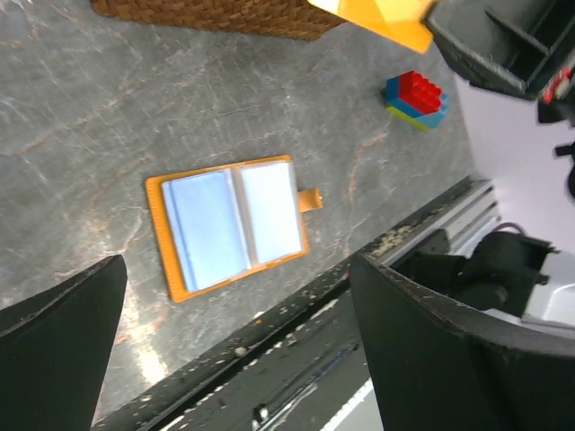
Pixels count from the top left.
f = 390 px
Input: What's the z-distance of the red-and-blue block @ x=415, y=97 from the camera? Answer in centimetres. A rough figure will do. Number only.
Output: 48
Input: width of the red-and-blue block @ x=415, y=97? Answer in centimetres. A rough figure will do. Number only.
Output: 6
